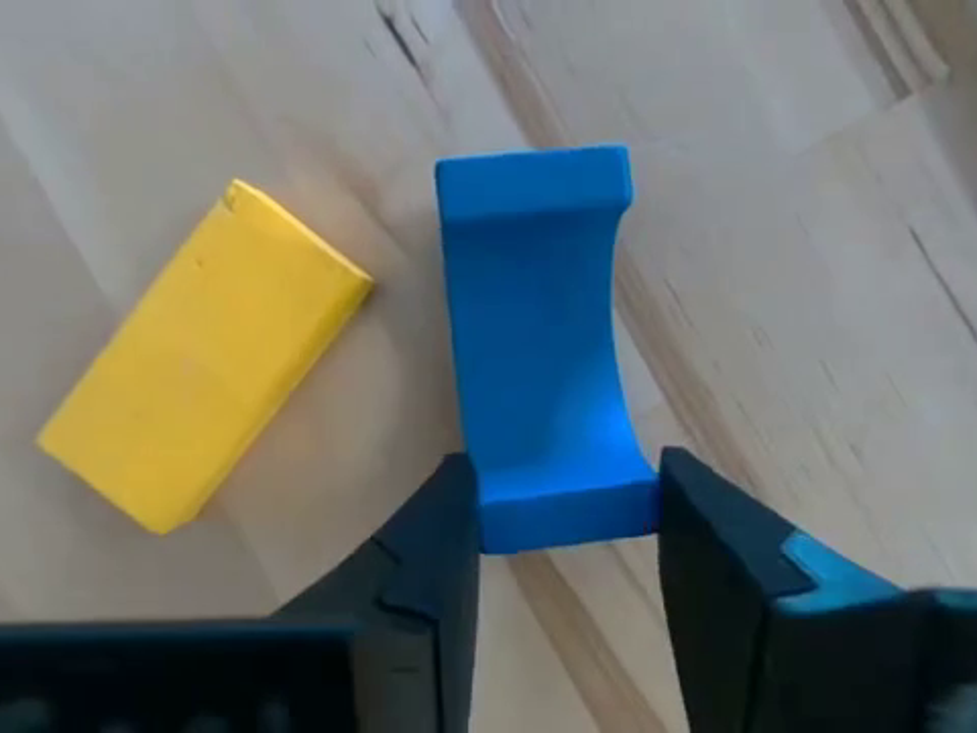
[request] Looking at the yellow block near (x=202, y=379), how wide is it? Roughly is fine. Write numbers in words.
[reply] thirty-one millimetres
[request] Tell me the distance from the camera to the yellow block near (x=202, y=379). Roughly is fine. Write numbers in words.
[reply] one hundred seventeen millimetres
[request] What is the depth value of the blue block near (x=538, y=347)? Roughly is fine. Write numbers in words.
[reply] one hundred six millimetres
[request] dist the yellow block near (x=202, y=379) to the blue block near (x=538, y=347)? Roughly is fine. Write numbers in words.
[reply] sixty millimetres
